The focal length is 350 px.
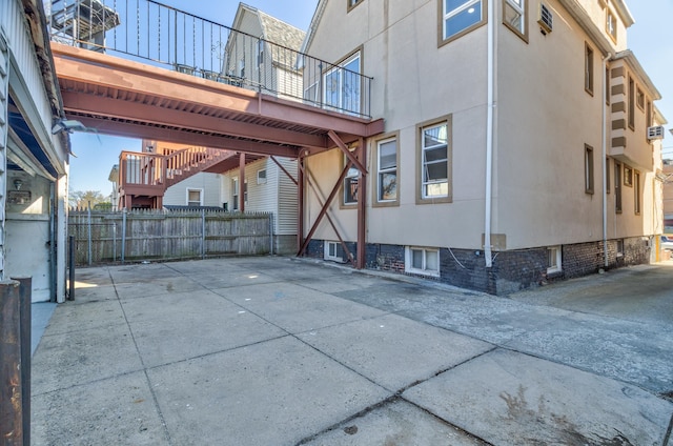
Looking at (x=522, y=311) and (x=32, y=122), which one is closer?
(x=32, y=122)

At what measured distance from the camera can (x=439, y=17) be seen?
7.78m

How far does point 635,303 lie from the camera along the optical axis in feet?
20.2

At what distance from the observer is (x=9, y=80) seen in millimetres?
2234

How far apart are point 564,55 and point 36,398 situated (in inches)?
460

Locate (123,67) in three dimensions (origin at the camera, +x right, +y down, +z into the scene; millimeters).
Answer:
(-3627, -2642, 5898)

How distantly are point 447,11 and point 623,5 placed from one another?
9.83 meters

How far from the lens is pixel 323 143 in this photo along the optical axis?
10.4 metres

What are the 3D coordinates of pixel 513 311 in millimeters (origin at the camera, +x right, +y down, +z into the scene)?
(2818, 1413, 5508)

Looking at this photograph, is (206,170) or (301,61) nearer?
(301,61)

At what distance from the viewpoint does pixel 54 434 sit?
7.43ft

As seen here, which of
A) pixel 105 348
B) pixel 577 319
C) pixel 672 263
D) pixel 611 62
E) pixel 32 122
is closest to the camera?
pixel 32 122

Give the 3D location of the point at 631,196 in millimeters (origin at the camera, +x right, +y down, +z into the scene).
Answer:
(11385, -1035, 13367)

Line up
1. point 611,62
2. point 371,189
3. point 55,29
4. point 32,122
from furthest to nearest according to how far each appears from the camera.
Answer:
point 611,62, point 371,189, point 55,29, point 32,122

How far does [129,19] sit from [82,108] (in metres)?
1.83

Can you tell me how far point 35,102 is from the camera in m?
2.89

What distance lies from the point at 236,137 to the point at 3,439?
9039 millimetres

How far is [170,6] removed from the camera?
6.33m

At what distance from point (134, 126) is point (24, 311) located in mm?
7793

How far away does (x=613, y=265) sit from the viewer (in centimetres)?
1150

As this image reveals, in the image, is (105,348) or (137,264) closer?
(105,348)

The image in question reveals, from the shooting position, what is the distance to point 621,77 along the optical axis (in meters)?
11.2

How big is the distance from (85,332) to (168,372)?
6.16 feet
